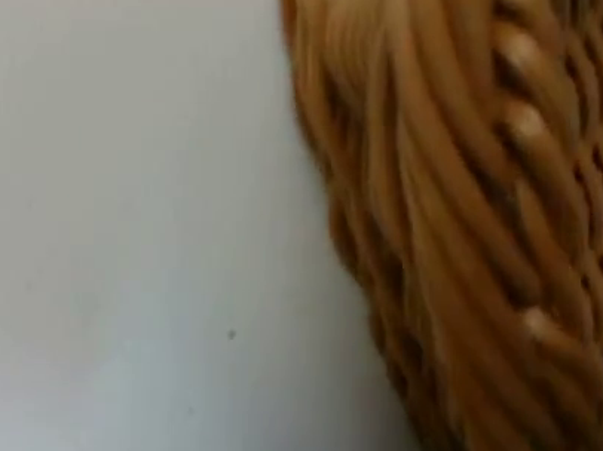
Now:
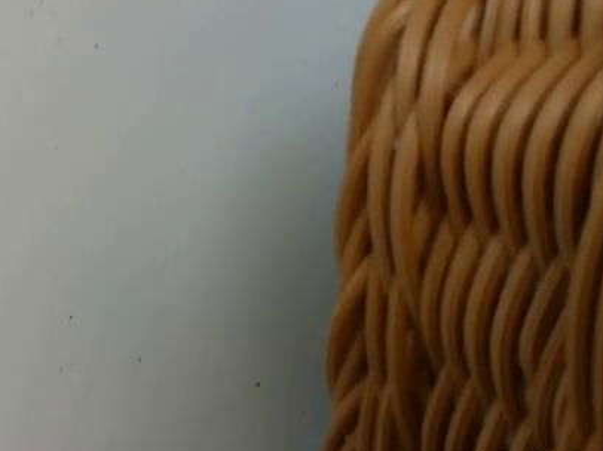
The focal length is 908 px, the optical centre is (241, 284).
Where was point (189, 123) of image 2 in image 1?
out of view
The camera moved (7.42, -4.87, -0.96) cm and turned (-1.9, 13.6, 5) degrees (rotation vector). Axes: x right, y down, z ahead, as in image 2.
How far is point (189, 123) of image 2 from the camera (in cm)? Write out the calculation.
Match in image 1: out of view, so can't triangulate
Depth by eye ≈ 23.8 cm
